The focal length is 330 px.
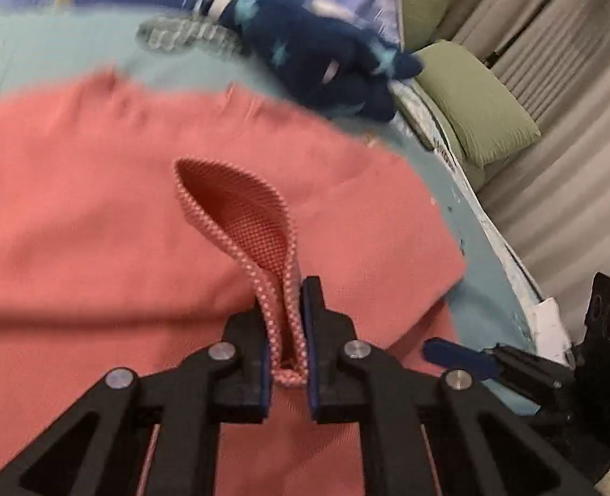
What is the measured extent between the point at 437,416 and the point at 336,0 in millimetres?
953

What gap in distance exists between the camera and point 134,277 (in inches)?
6.12

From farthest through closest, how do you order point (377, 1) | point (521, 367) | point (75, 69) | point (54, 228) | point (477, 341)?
point (377, 1) → point (477, 341) → point (75, 69) → point (521, 367) → point (54, 228)

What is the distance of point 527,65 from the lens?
35.61 inches

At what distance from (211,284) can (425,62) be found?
122.3 cm

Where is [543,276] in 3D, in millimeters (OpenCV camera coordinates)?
(888, 134, 1012)

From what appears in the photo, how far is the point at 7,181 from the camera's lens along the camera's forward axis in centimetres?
13.4

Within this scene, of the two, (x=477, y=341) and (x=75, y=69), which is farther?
(x=477, y=341)

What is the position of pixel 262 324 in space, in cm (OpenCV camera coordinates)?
(-1.2, 2.2, 9.3)

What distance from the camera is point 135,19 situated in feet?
0.91

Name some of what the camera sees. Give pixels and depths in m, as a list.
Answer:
- dark blue starred garment (324, 68): 0.305 m
- coral sweater (60, 241): 0.140 m
- teal bedcover (33, 47): 0.186 m

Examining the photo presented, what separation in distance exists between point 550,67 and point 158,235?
1.33 m

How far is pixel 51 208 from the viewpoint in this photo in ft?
0.48

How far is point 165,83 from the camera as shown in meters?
0.25

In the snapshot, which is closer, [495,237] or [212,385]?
[212,385]

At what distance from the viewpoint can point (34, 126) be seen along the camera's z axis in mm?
157

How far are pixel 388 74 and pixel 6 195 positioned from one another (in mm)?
402

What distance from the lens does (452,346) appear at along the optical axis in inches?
7.75
